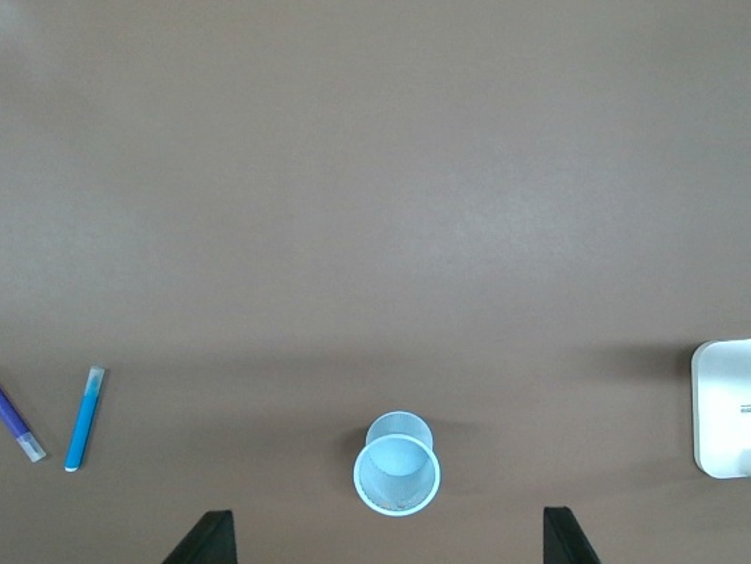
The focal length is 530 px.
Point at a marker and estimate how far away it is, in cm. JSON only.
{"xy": [94, 380], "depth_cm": 62.7}
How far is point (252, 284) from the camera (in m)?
0.623
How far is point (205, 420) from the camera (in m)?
0.641
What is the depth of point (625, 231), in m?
0.619
